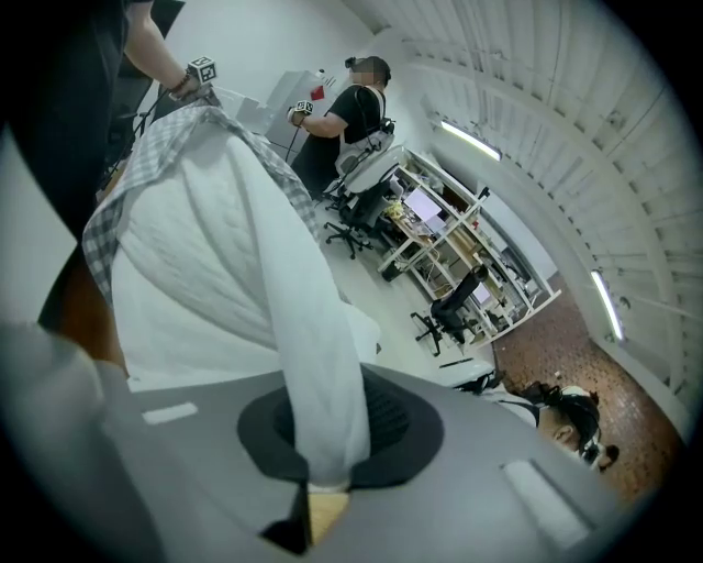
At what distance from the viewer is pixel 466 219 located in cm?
231.9

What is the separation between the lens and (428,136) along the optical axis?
2687 millimetres

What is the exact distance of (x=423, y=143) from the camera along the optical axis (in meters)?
2.799

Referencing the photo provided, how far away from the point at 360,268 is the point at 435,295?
1476mm

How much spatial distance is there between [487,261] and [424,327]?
65.85 inches

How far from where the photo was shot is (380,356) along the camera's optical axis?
4.588 ft

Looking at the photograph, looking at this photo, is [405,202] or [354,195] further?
[405,202]

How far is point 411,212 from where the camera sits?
249.0 centimetres

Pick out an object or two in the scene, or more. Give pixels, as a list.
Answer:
- pillow [210, 265]

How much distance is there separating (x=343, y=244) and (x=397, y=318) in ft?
3.887

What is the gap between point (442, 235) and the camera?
2.485m

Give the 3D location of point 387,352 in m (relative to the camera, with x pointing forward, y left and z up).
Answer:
(1.472, -0.318, -0.692)

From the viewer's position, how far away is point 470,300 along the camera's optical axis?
2.089 meters

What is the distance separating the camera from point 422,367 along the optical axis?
1599 mm

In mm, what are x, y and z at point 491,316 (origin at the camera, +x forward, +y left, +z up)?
(2237, -2249, -617)

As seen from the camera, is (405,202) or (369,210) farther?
(405,202)

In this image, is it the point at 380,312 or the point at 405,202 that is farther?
the point at 405,202

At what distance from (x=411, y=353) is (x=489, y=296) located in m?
1.561
